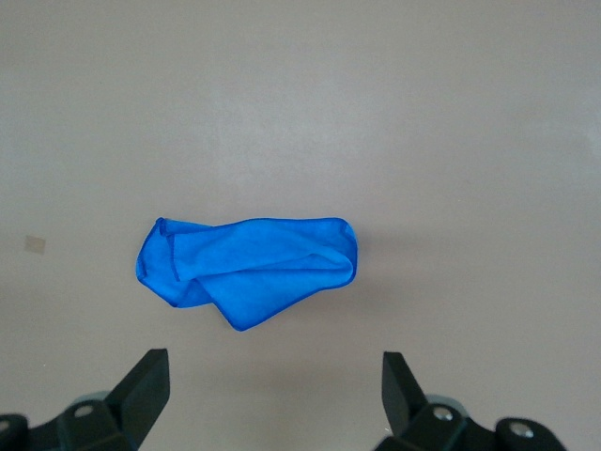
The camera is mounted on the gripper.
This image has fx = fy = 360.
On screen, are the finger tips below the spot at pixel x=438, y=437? no
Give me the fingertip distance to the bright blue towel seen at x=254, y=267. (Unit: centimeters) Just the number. 38.1
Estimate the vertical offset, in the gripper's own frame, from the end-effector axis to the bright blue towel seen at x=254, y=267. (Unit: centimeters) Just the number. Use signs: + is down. 4.4
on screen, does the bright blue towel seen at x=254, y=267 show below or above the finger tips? above
